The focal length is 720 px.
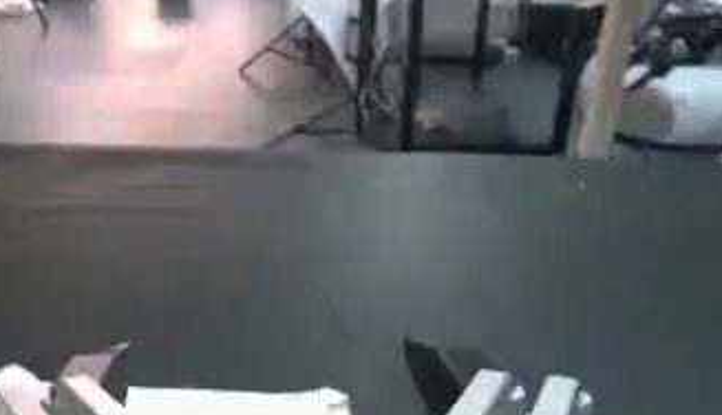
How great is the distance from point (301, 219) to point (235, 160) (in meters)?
0.12

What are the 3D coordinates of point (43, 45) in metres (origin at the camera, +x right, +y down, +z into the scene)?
(-1.859, -0.951, 3.956)

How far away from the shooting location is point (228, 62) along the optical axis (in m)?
3.76

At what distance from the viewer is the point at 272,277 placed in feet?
1.45

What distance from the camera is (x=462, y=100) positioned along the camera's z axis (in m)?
3.23

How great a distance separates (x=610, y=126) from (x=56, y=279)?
1.55 metres

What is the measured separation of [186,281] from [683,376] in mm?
269

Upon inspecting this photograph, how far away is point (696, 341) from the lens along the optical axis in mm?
413

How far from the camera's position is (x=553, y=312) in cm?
42.9

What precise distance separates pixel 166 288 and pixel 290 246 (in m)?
0.09

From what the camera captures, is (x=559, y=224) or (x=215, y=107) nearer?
(x=559, y=224)

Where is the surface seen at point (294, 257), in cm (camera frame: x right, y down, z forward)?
(-4.4, 3.2, 46.3)

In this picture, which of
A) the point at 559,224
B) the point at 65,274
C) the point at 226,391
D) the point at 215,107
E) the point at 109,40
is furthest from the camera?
the point at 109,40

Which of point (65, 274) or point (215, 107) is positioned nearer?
point (65, 274)

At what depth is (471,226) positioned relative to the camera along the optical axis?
51.2cm

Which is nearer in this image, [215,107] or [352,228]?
[352,228]

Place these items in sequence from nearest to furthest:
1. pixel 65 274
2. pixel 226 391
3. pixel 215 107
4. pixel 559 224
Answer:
pixel 226 391 < pixel 65 274 < pixel 559 224 < pixel 215 107

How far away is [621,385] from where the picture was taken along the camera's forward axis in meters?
0.38

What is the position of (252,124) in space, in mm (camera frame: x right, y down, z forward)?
(-461, -348, 3005)

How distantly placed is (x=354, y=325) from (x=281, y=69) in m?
3.39

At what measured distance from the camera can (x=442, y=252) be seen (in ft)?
1.57

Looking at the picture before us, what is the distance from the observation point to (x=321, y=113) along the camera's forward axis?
3.10m

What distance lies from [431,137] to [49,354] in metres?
2.53
